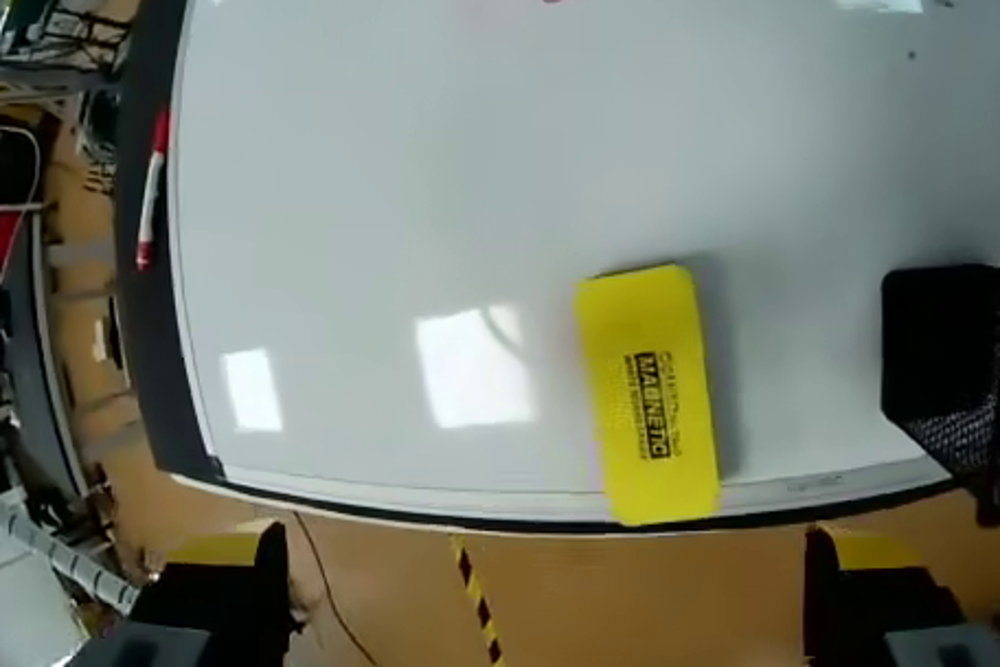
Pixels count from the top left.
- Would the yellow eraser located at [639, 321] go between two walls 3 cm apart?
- no
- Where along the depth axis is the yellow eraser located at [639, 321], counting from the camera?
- 178 mm
